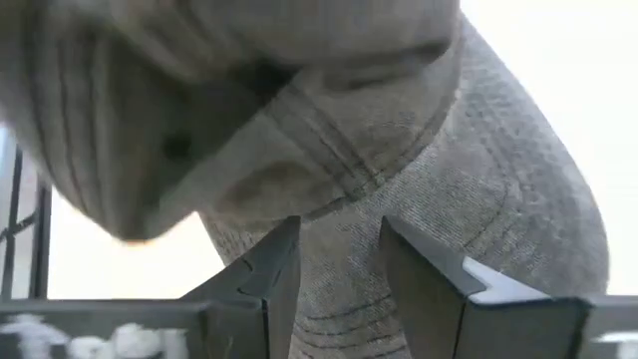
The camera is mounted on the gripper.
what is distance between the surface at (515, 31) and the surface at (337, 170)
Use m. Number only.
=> 0.117
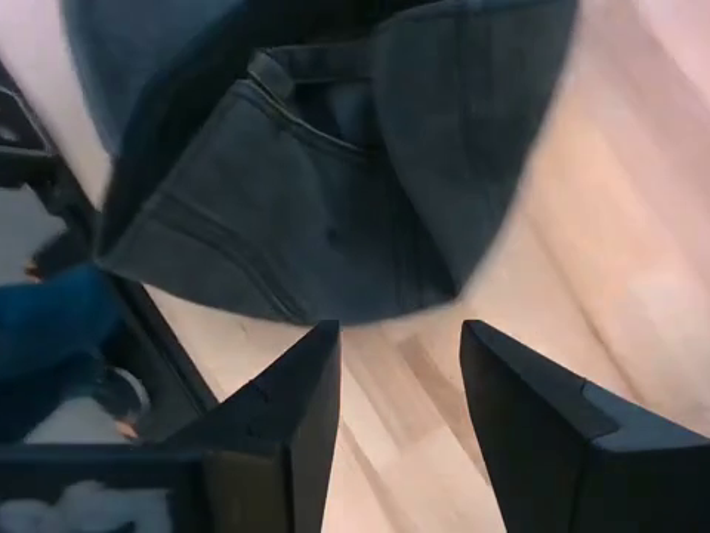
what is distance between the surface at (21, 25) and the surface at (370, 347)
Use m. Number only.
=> 0.261
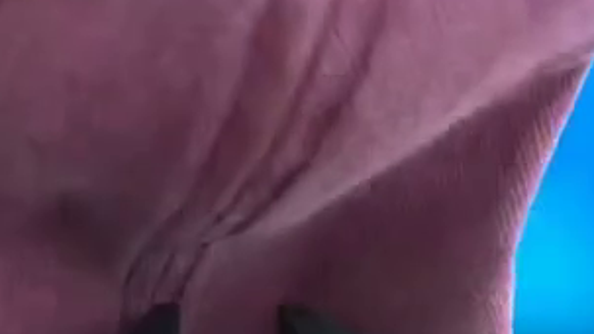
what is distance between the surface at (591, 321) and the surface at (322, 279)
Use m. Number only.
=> 0.073
